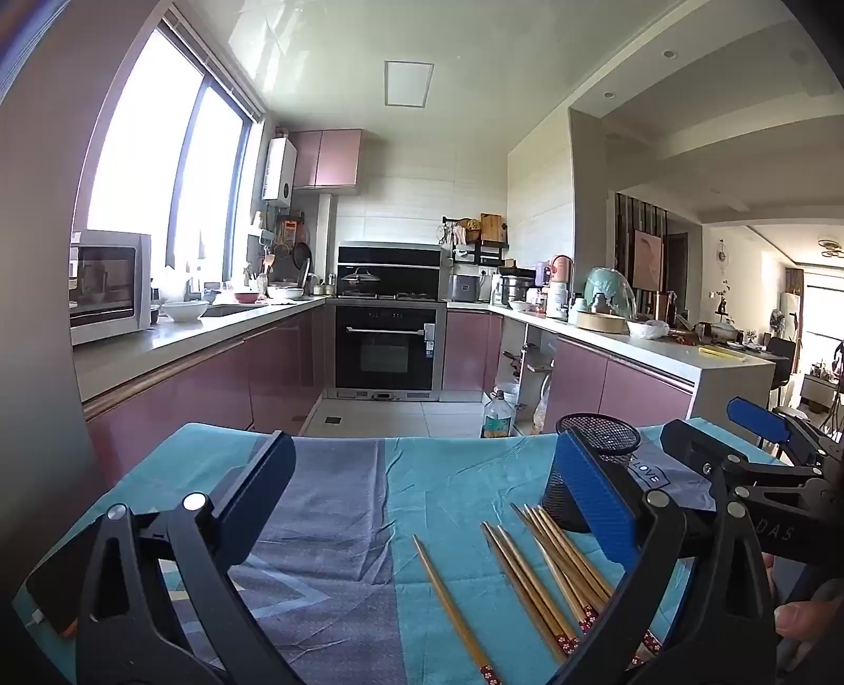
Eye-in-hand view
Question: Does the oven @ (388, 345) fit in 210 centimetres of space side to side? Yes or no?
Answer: Yes.

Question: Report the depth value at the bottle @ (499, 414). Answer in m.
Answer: About 1.826 metres.

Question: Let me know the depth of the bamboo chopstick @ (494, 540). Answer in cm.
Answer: About 24.4 centimetres.

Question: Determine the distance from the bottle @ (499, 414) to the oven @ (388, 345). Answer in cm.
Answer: About 98.8 centimetres.

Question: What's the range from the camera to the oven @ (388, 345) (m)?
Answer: About 2.394 metres.

